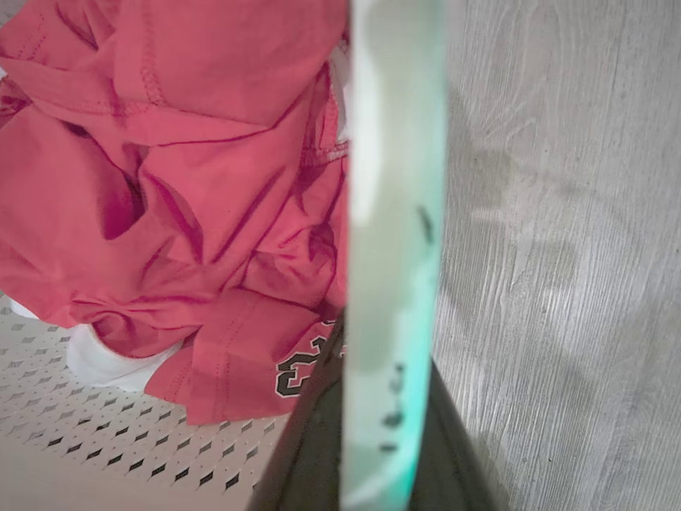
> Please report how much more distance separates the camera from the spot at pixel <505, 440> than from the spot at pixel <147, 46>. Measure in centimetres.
23.5 cm
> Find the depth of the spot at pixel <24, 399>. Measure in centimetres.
17.6 cm
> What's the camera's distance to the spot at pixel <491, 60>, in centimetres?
32.9 cm
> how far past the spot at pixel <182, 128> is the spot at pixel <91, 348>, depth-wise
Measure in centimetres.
4.1 cm
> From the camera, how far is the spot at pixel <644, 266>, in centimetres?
30.9 cm
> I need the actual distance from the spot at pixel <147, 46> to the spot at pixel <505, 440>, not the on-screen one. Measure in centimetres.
43.2 cm
